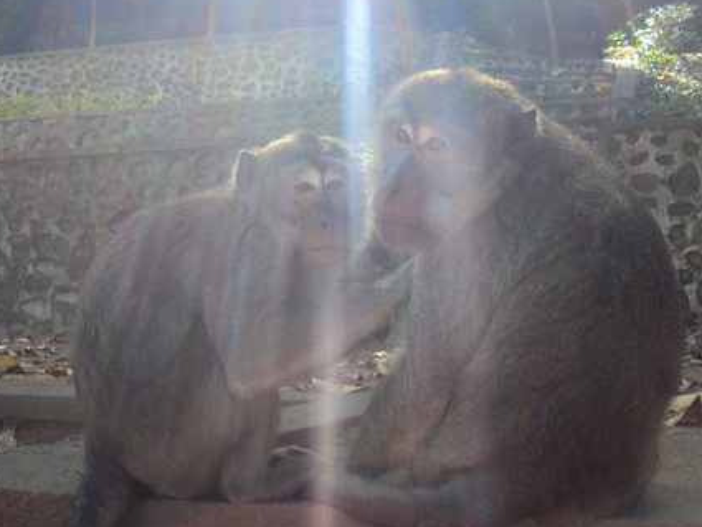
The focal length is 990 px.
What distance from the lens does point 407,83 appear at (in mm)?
2772

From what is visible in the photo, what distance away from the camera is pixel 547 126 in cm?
273

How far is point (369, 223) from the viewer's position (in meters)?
3.11

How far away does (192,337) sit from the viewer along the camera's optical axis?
291 cm

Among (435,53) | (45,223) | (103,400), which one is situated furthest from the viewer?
(435,53)

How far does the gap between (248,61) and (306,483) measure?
16.9 metres

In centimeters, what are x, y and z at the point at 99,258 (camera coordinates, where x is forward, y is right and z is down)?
(308, -79, -2)

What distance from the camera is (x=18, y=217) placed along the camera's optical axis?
37.4 ft

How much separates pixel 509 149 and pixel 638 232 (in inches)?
15.4

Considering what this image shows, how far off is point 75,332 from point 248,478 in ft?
2.32

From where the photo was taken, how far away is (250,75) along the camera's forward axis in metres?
18.9

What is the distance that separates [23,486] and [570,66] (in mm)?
18519

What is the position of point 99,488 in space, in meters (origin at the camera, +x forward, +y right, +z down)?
(2.64, -0.67, 0.60)

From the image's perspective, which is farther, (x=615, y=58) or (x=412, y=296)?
(x=615, y=58)

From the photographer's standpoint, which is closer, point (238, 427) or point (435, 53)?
point (238, 427)

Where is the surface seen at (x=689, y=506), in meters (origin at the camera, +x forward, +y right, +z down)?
(2.52, 0.86, 0.61)

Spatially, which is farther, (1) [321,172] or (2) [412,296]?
(1) [321,172]

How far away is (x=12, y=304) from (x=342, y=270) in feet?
29.7

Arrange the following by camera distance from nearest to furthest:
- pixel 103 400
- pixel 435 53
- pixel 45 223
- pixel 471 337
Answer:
pixel 471 337 < pixel 103 400 < pixel 45 223 < pixel 435 53

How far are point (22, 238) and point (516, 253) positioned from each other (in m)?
9.85

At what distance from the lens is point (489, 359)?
2330 mm

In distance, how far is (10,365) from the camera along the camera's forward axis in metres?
7.26

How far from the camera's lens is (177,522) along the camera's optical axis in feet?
8.78
